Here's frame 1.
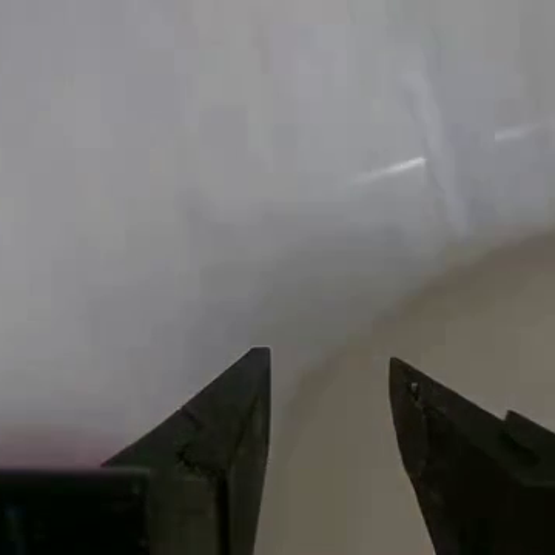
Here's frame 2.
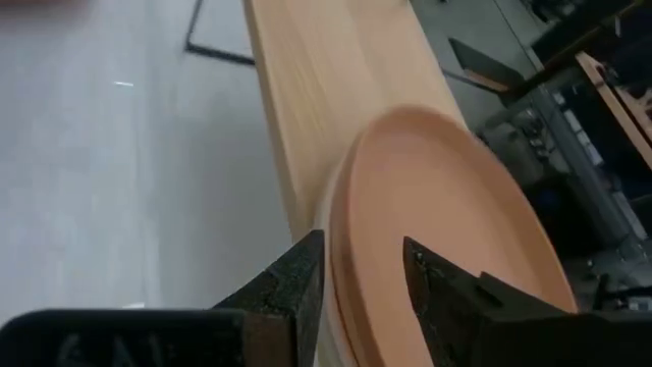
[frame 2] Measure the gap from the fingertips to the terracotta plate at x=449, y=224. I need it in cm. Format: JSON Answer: {"estimate_cm": 10.5}
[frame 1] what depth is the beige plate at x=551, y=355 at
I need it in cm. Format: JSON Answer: {"estimate_cm": 13.6}
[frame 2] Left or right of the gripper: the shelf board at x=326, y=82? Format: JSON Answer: {"estimate": "left"}
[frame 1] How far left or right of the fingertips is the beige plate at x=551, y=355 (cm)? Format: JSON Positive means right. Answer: {"right_cm": 6.5}
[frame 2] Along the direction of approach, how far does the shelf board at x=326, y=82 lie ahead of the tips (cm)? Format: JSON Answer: {"estimate_cm": 10.7}
